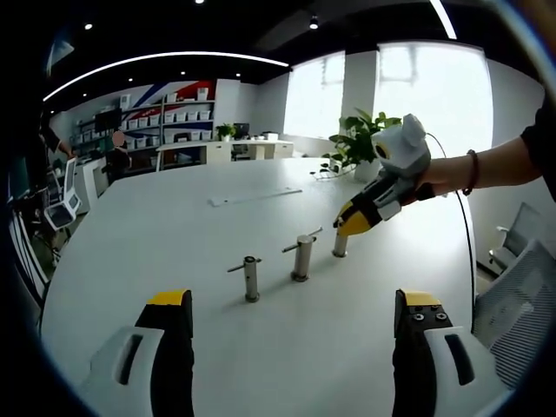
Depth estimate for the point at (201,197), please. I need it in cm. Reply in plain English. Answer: The point at (201,197) lies at roughly 49.2 cm from the camera.
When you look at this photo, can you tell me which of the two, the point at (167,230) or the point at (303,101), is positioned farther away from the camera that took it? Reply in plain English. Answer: Of the point at (167,230) and the point at (303,101), the one farther from the camera is the point at (303,101).
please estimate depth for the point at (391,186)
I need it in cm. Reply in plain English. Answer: The image puts the point at (391,186) at a depth of 24.5 cm.
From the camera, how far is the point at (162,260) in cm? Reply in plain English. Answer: The point at (162,260) lies at roughly 24.0 cm from the camera.
